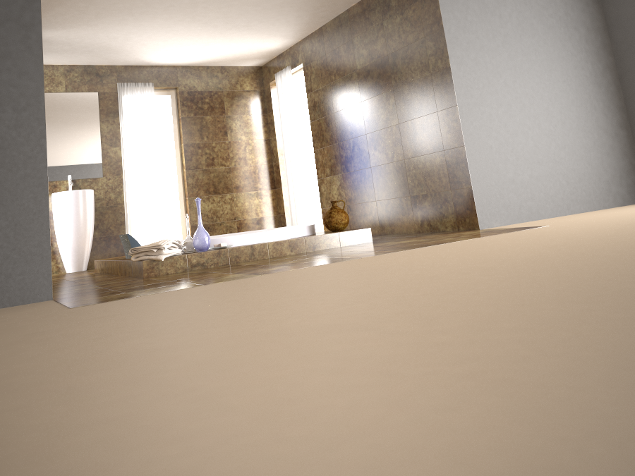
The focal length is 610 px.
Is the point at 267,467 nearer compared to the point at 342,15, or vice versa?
the point at 267,467

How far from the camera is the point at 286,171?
8.12m

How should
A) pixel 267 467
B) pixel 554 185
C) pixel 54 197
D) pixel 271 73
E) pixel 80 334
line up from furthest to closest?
pixel 271 73 → pixel 54 197 → pixel 554 185 → pixel 80 334 → pixel 267 467

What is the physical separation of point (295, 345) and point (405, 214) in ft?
15.6

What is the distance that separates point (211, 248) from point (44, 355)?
9.90ft

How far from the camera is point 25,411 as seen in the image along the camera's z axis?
48.2 inches

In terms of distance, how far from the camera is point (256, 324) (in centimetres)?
189

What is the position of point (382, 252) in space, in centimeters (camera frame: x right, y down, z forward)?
(42, 9, 405)

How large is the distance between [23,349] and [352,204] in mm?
5183

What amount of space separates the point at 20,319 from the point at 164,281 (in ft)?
3.82

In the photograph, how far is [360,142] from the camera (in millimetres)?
6628

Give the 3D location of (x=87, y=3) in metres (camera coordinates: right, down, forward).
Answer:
(-2.17, -2.15, 5.35)

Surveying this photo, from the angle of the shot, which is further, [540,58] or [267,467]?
[540,58]

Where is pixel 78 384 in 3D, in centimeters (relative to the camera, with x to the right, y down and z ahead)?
(-51, 30, 139)

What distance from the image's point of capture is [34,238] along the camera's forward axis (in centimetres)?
361

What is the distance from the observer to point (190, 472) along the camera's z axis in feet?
2.73

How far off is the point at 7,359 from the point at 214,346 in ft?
2.12

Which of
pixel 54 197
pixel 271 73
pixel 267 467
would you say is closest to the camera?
pixel 267 467

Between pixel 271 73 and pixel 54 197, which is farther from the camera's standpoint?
pixel 271 73

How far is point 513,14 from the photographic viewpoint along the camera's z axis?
18.6 ft

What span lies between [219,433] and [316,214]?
7540 mm

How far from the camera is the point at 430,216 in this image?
581 centimetres

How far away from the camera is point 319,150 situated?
7403mm
